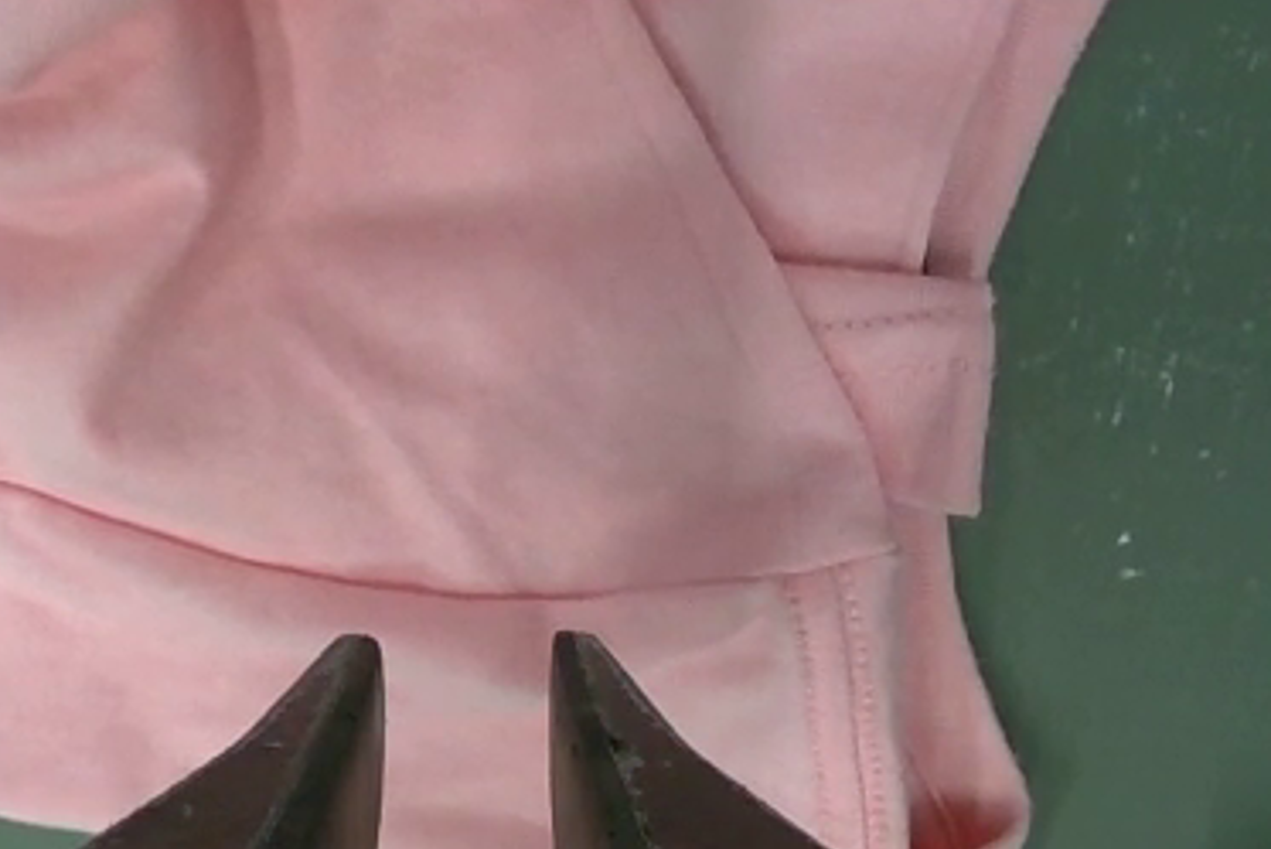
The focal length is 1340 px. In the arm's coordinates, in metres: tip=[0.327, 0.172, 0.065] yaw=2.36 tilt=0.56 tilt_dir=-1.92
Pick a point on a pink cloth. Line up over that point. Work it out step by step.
Pink cloth: pixel (131, 175)
Where the gripper would land: (531, 540)
Offset right in the image ≈ -0.050 m
Offset up in the image ≈ 0.048 m
Image right, in the arm's axes = (cos(yaw), sin(yaw)) = (cos(2.36), sin(2.36)) = (-0.710, 0.704)
Image up, in the arm's axes = (-sin(yaw), cos(yaw)) = (-0.704, -0.710)
Move = offset right × image right + offset up × image up = -0.050 × (-0.710, 0.704) + 0.048 × (-0.704, -0.710) = (0.002, -0.069) m
Target = tip + move = (0.327, 0.172) + (0.002, -0.069) = (0.329, 0.103) m
Length of the move = √(0.002² + (-0.069)²) = 0.069 m
Already lined up (within 0.02 m)? 0.069 ≥ 0.02, so no
